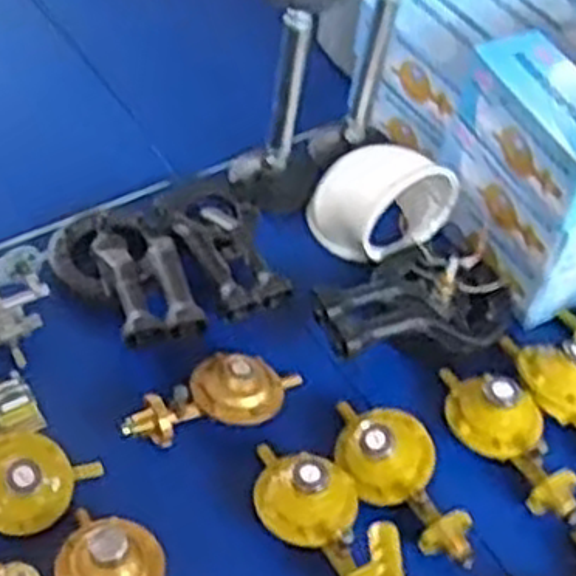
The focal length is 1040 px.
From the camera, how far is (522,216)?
1.014 metres

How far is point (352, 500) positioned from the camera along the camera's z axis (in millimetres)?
897

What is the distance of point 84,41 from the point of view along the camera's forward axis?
55.77 inches

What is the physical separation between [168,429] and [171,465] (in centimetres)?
4.2

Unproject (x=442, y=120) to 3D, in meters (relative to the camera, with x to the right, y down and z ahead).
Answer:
(0.163, -0.179, 1.130)

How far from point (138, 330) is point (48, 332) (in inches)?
4.16

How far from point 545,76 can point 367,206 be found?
0.674 feet

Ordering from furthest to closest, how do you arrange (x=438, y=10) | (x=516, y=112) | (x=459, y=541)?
(x=438, y=10), (x=516, y=112), (x=459, y=541)

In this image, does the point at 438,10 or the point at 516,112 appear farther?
the point at 438,10

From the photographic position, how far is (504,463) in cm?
93.8

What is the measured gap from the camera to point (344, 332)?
3.170 ft

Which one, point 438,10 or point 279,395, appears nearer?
point 279,395

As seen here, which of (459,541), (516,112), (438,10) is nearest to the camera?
(459,541)

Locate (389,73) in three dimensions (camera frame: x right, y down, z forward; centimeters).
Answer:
(11.1, -23.8, 116.9)

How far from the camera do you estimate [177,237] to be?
40.87 inches

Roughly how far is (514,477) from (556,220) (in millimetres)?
234

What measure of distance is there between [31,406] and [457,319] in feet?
1.380

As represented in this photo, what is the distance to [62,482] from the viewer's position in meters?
0.857

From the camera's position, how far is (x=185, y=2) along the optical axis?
146.0 centimetres

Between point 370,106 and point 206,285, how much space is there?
34.8cm

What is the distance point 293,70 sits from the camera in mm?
1051

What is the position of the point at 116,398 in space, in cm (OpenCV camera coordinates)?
(-15.8, 10.3, 95.3)
